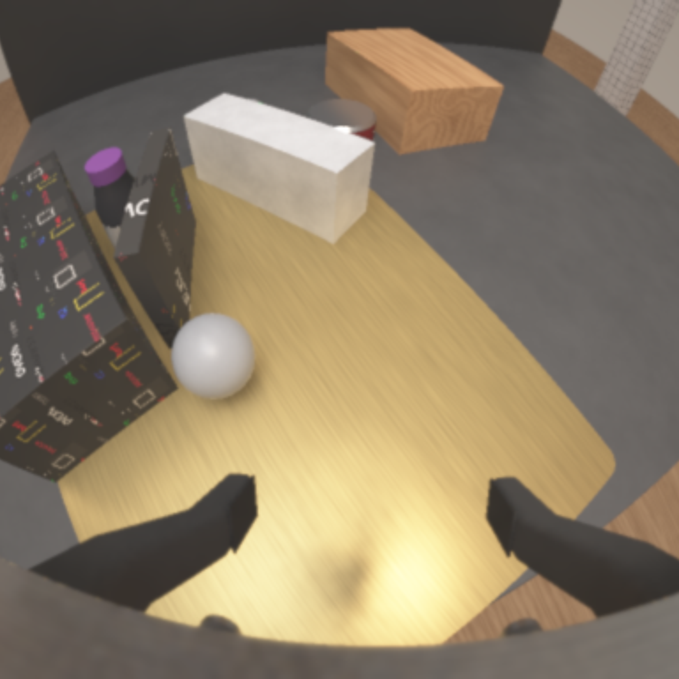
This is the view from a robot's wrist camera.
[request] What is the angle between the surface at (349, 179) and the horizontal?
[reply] 90 degrees.
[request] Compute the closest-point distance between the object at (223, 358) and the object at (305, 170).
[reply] 13 cm.
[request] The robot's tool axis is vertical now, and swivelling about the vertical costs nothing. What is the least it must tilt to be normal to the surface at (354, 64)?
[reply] 89 degrees.
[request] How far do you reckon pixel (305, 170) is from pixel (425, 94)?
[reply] 19 cm.
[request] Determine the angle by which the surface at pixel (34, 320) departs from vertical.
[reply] 90 degrees.
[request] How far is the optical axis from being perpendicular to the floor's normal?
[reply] 60 degrees.
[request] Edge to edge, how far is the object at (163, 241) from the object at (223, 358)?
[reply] 1 cm.
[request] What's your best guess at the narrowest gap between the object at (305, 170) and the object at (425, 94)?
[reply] 12 cm.
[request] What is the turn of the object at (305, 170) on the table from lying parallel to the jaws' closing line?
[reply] 30 degrees.
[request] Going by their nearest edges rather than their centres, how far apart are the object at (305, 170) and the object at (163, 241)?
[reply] 5 cm.
